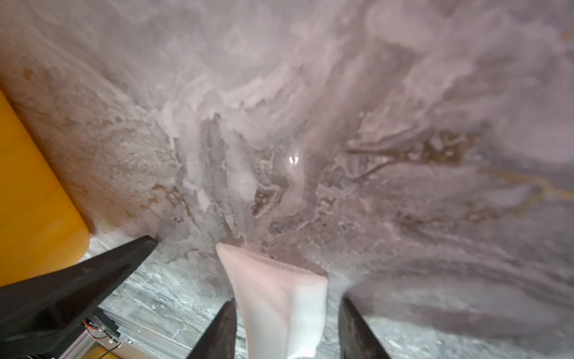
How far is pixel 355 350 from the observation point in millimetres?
74

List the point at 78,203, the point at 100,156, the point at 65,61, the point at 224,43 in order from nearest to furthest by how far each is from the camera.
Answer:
the point at 224,43
the point at 65,61
the point at 100,156
the point at 78,203

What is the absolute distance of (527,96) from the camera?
0.041 m

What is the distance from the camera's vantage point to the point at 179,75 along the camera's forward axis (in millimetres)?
65

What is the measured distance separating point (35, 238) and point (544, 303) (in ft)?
0.724

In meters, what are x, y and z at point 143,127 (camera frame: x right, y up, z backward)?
(-0.052, 0.018, -0.083)

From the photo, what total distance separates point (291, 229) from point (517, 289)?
6.4cm

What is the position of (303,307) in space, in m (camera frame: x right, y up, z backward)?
(0.007, -0.051, -0.097)

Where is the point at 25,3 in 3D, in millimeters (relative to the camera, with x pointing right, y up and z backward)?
(-84, 52, -73)

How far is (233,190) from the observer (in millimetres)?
83

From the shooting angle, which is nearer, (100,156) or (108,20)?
(108,20)

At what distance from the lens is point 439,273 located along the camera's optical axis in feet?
0.224

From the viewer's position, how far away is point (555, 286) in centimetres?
5.7

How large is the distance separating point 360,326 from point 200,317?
15.1 centimetres

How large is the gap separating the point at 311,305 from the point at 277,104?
7.9cm

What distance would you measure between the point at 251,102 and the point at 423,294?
0.078 meters

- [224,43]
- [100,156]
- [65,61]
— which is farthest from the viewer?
[100,156]

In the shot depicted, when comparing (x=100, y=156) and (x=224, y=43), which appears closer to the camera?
(x=224, y=43)

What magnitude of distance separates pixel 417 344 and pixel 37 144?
8.15 inches

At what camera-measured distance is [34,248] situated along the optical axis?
0.418 feet

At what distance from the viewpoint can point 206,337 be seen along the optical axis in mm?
73

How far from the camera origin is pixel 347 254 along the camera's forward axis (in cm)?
7.8

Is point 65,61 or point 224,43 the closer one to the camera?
point 224,43
